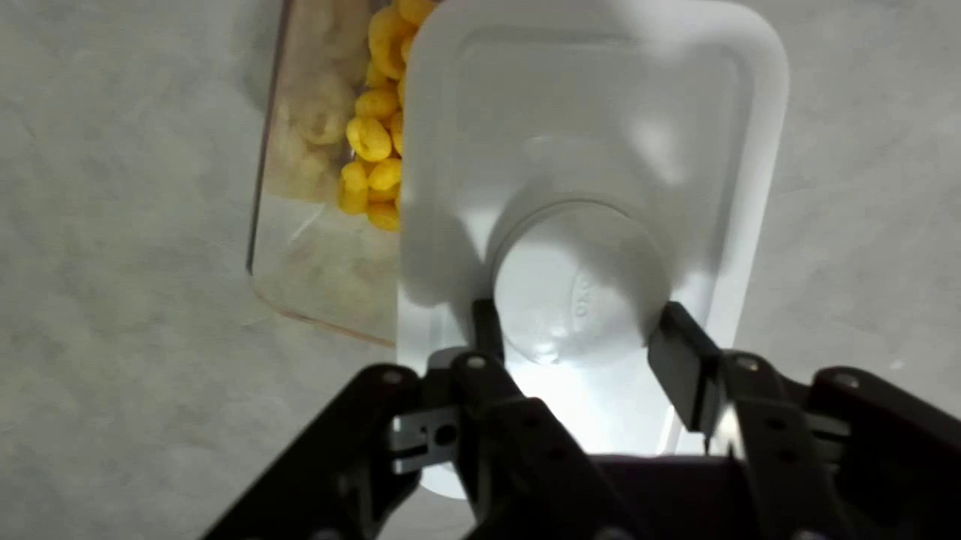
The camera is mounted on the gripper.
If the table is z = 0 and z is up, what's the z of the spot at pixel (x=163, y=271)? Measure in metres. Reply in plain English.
Measured up from the table, the spot at pixel (x=163, y=271) is at 0.000 metres.

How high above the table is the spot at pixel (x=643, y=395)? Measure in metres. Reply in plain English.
Measured up from the table, the spot at pixel (x=643, y=395) is at 0.222 metres.

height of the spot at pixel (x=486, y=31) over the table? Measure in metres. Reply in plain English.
Relative to the table, the height of the spot at pixel (x=486, y=31) is 0.217 metres.

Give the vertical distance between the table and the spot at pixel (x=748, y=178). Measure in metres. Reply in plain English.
Measured up from the table, the spot at pixel (x=748, y=178) is at 0.211 metres.

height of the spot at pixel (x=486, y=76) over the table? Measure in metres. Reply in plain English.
The spot at pixel (x=486, y=76) is 0.216 metres above the table.

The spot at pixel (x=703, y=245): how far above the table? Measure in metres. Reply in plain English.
Measured up from the table, the spot at pixel (x=703, y=245) is at 0.213 metres.

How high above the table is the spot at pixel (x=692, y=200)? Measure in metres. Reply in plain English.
Relative to the table, the height of the spot at pixel (x=692, y=200) is 0.211 metres.

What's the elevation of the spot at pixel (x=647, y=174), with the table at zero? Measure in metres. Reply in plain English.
Measured up from the table, the spot at pixel (x=647, y=174) is at 0.212 metres.

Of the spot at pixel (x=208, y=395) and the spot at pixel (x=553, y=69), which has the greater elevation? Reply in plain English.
The one that's higher is the spot at pixel (x=553, y=69).

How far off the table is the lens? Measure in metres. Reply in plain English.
The lens's height over the table is 0.376 metres.

